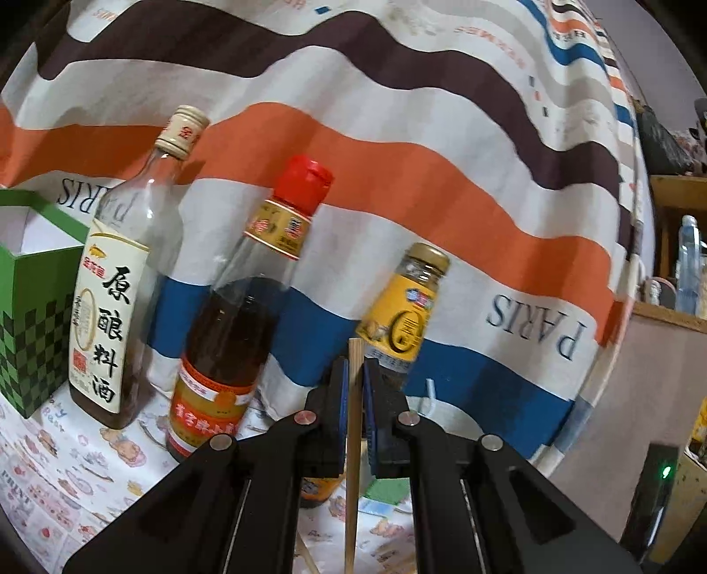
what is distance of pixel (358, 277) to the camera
Roughly 19.6 cm.

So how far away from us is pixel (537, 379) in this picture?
Roughly 18.4 cm.

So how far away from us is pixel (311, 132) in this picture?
Roughly 18.5 cm.

